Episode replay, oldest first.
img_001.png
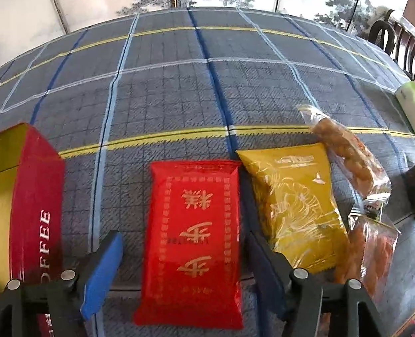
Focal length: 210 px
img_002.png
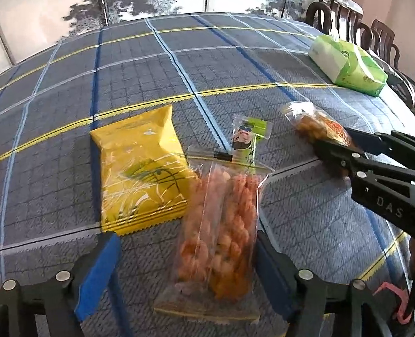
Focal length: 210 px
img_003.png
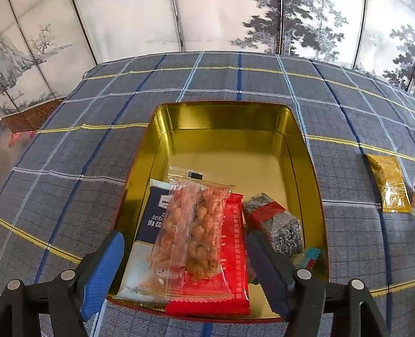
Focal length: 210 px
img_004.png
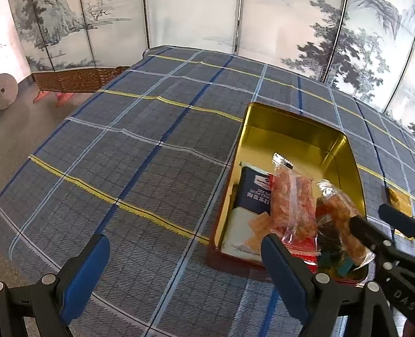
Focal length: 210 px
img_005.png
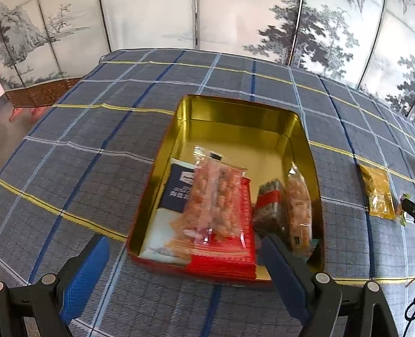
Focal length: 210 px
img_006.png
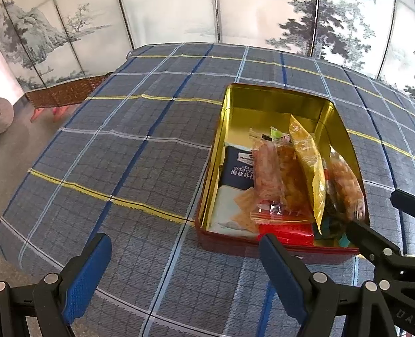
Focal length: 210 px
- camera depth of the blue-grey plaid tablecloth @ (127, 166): 27.2 centimeters.
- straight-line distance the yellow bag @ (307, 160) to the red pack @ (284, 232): 6.5 centimeters.
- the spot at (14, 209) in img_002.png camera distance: 11.3 centimeters.
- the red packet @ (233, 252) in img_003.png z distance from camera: 14.8 centimeters.
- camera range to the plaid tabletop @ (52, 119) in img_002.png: 17.2 centimeters.
